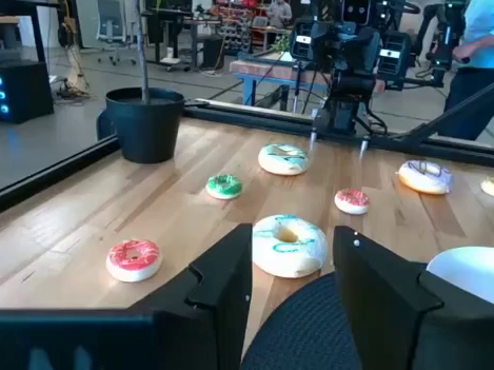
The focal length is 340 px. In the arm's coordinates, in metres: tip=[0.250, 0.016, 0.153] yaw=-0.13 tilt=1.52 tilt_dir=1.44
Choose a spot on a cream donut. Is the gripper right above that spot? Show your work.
Cream donut: at (288, 244)
Going straight down, the gripper lands: below the picture
Offset right in the picture ≈ 0.021 m
Offset up in the picture ≈ 0.197 m
Picture right, in the arm's axes = (cos(yaw), sin(yaw)) = (cos(-0.13), sin(-0.13)) = (0.992, -0.130)
Picture up, in the arm's axes = (-sin(yaw), cos(yaw)) = (0.130, 0.992)
Move = offset right · picture right + offset up · picture up = 0.021 · (0.992, -0.130) + 0.197 · (0.130, 0.992) = (0.046, 0.193) m
New position = tip + move = (0.250, 0.016) + (0.046, 0.193) = (0.296, 0.209) m
Length of the move = √(0.046² + 0.193²) = 0.198 m
Lined up (within 0.02 m)? 0.198 ≥ 0.02, so no
